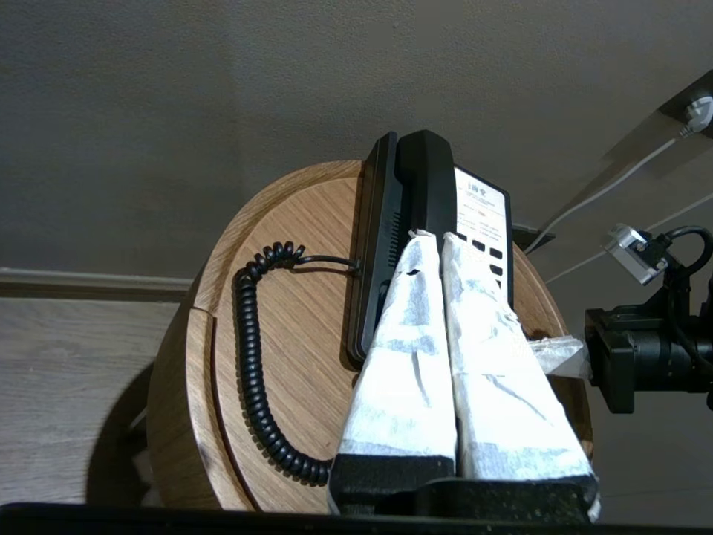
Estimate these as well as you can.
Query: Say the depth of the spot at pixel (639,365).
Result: 13.5 inches
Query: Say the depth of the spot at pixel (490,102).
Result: 22.2 inches
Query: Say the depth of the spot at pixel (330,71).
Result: 19.2 inches
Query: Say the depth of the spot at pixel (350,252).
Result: 16.7 inches
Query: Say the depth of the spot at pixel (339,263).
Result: 16.3 inches
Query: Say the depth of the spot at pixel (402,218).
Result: 15.7 inches
